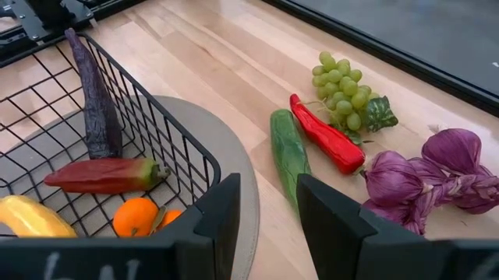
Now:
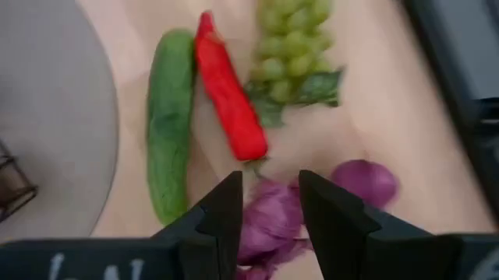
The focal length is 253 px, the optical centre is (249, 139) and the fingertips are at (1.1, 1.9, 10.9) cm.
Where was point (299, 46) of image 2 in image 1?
[353, 87]
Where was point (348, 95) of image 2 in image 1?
[400, 118]
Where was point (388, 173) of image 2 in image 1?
[466, 129]
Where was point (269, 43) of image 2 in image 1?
[334, 97]
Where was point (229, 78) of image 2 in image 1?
[319, 122]
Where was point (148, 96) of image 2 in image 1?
[271, 149]
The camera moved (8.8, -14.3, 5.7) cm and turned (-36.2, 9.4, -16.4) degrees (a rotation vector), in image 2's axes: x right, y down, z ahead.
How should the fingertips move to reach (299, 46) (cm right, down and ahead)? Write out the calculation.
Match in image 1: (353, 87)
Lens distortion: small
Corrected for the turn = (353, 87) rotated by (36.2, -9.4, 16.4) degrees = (376, -80)
Disparity in y = -80 - 46 = -126 px
Pixels from centre = -80 - 139 = -219 px
Depth = (focal length * move down - pixels from centre * move ahead) / disparity = (253 * (-14.3) - (-219) * 5.7) / (-126) = (-3617.9 - (-1248.3)) / (-126) = -2369.6 / (-126) = 18.8 cm
Right of the camera = (x - centre x) * depth / focal length = (299 - 249) * 18.8 / 253 = 3.7 cm
Down from the camera = (y - centre y) * depth / focal length = (46 - 139) * 18.8 / 253 = -6.9 cm
From the fingertips = (right, down, depth) - fingertips = (3.7, -6.9, 18.8) - (1.1, 1.9, 10.9) = (2.6, -8.8, 7.9) cm
Would closing now pinch that exact spot? no
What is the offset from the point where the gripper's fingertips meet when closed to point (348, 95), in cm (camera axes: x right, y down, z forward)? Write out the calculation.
Match in image 1: (400, 118)
Lens distortion: small
Corrected for the turn = (400, 118) rotated by (36.2, -9.4, 16.4) degrees = (399, -14)
Disparity in y = -14 - 95 = -109 px
Pixels from centre = -14 - 139 = -153 px
Depth = (focal length * move down - pixels from centre * move ahead) / disparity = (253 * (-14.3) - (-153) * 5.7) / (-109) = (-3617.9 - (-872.1)) / (-109) = -2745.8 / (-109) = 25.2 cm
Right of the camera = (x - centre x) * depth / focal length = (348 - 249) * 25.2 / 253 = 9.9 cm
Down from the camera = (y - centre y) * depth / focal length = (95 - 139) * 25.2 / 253 = -4.4 cm
From the fingertips = (right, down, depth) - fingertips = (9.9, -4.4, 25.2) - (1.1, 1.9, 10.9) = (8.8, -6.3, 14.3) cm
Would closing now pinch that exact spot? no
